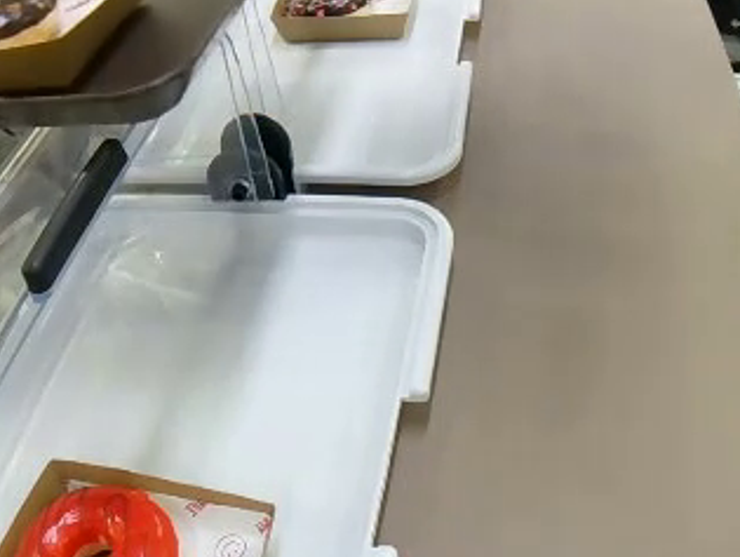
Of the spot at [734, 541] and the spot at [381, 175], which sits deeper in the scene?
The spot at [381, 175] sits farther back.
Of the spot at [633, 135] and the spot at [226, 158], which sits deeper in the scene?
The spot at [633, 135] sits farther back.
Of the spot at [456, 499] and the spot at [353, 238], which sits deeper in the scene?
The spot at [353, 238] sits farther back.
